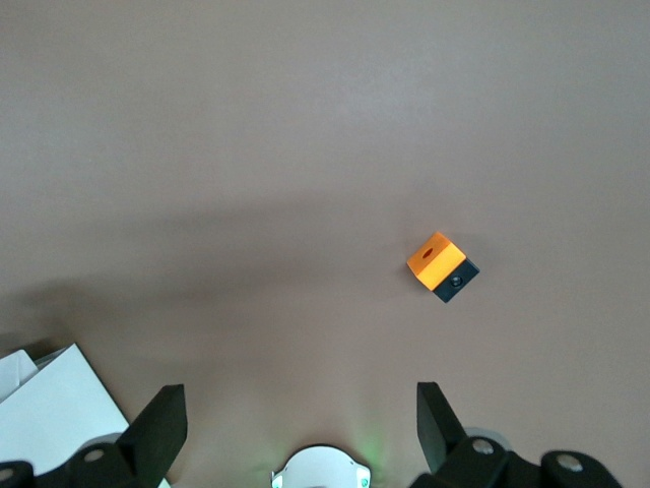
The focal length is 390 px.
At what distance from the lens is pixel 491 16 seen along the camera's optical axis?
55.4 centimetres

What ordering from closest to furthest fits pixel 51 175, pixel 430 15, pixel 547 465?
pixel 547 465
pixel 430 15
pixel 51 175

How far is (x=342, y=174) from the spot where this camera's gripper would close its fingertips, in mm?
480

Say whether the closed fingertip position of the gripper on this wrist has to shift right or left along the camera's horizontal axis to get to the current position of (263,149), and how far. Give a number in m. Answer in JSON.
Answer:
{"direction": "left", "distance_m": 0.087}

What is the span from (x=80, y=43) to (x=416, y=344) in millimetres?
702

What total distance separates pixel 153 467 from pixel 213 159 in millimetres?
534

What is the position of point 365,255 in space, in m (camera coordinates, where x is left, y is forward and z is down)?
(-0.062, 0.646, 0.016)

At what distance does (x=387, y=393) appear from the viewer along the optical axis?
2.344ft

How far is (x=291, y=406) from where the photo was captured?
2.362ft

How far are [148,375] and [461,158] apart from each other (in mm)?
650

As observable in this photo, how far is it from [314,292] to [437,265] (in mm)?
208

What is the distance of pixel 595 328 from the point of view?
26.90 inches

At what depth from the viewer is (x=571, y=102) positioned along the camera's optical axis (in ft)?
1.918

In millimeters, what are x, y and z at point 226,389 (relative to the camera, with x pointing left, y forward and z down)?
(182, 710, 261)

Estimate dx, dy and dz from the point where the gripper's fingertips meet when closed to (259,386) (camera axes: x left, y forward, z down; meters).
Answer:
(0.112, 0.545, 0.195)

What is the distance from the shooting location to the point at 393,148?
60.2cm

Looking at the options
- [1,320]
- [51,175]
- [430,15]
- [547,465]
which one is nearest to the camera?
[547,465]

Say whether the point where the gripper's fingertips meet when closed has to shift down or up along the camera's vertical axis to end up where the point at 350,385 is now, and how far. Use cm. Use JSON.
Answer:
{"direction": "down", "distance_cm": 19.3}

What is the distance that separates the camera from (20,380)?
0.602 m

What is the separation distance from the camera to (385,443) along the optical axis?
74.3cm

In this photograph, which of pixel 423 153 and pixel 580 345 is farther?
pixel 580 345

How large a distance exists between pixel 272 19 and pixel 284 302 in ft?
1.414

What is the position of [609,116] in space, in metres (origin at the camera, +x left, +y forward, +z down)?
(-0.429, 0.590, -0.196)

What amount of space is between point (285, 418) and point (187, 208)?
0.418m

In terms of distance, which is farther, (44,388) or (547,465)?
(44,388)

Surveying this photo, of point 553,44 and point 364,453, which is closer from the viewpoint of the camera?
point 553,44

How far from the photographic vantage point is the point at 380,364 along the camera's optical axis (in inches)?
27.47
